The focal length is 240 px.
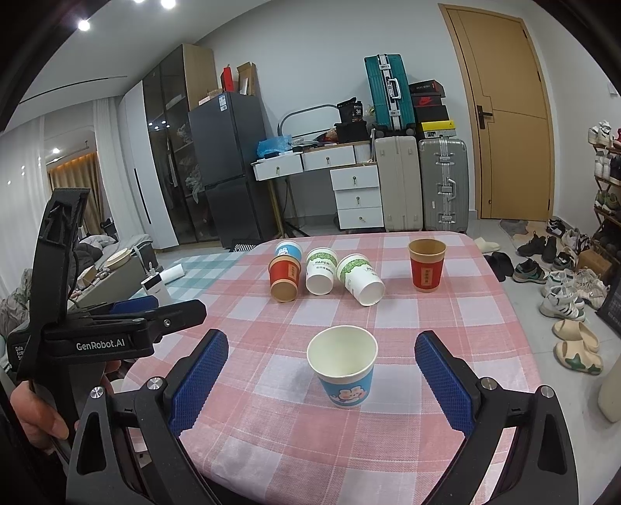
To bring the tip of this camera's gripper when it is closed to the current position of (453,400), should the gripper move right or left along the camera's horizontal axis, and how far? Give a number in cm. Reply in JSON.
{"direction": "right", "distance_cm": 4.9}

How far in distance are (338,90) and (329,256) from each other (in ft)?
7.630

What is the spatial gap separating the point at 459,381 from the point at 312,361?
0.591 feet

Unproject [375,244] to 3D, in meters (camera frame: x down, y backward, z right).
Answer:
(-0.065, -0.668, 0.159)

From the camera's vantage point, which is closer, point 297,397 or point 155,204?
point 297,397

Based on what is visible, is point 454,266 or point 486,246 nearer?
point 454,266

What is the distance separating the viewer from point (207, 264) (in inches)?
43.11

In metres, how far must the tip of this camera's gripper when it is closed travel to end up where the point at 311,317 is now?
0.303

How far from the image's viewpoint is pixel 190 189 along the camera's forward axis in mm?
2706

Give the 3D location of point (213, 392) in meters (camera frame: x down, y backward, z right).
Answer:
(0.188, -0.297, -0.159)

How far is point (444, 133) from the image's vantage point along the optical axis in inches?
60.37

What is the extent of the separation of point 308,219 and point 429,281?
8.081ft

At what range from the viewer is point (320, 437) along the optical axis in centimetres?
22.0

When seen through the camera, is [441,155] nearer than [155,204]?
Yes

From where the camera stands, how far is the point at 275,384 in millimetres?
301

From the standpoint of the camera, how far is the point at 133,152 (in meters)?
2.653

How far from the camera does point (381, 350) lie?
0.324 metres

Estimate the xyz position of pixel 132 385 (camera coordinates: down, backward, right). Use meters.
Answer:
(0.225, -0.305, -0.357)

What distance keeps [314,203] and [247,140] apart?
1048 mm

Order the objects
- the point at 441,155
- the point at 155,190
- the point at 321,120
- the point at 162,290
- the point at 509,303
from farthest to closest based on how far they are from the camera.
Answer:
the point at 155,190 > the point at 321,120 > the point at 441,155 > the point at 162,290 > the point at 509,303

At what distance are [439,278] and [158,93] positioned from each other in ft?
12.689

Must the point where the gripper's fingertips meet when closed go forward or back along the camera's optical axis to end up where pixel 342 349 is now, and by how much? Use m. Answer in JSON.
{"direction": "forward", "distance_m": 0.126}

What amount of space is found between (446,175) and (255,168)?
173.3cm

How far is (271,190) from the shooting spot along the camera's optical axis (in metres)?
2.421

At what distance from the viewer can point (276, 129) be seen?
2.359 metres

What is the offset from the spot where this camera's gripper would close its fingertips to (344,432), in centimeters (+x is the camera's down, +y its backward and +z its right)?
(15.0, -9.2, 2.8)

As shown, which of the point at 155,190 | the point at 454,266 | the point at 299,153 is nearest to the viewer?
the point at 454,266
